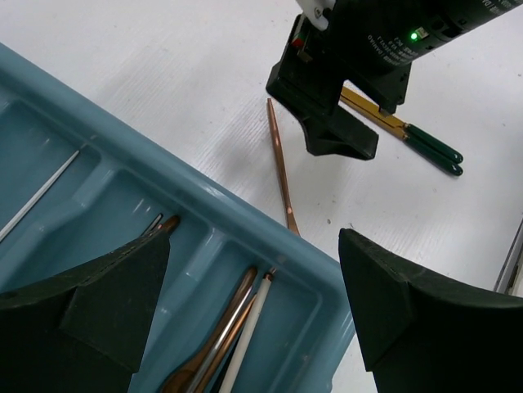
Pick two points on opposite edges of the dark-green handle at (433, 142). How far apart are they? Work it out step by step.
Real span ~ 8.2 cm
Edge pixels: (405, 126), (462, 160)
Span in pixels = sqrt((462 - 405)**2 + (160 - 126)**2) = 66 px
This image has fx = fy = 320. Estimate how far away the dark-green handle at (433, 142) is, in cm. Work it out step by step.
Distance = focal length * real span / span in pixels = 320 * 8.2 / 66 = 39.8 cm
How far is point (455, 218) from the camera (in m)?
0.386
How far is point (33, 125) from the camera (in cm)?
31.6
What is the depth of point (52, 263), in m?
0.284
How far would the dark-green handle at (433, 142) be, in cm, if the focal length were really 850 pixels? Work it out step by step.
Distance = focal length * real span / span in pixels = 850 * 8.2 / 66 = 105.6 cm
